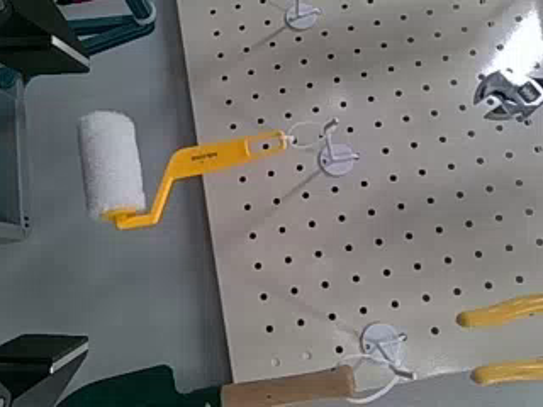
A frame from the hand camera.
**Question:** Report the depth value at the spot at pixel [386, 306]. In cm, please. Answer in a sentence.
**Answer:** The spot at pixel [386, 306] sits 33.1 centimetres from the camera.

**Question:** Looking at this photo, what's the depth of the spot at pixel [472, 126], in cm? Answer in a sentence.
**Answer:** From the lens, the spot at pixel [472, 126] is about 36.6 centimetres away.

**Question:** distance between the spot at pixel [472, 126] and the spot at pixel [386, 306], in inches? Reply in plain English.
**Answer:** Straight-line distance, the spot at pixel [472, 126] to the spot at pixel [386, 306]: 7.8 inches.

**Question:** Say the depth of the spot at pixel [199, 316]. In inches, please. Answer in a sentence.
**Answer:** Measured from the camera, the spot at pixel [199, 316] is 14.5 inches away.

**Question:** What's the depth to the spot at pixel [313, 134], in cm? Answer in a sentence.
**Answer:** The spot at pixel [313, 134] sits 37.2 centimetres from the camera.

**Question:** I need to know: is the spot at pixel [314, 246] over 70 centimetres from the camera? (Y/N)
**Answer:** N

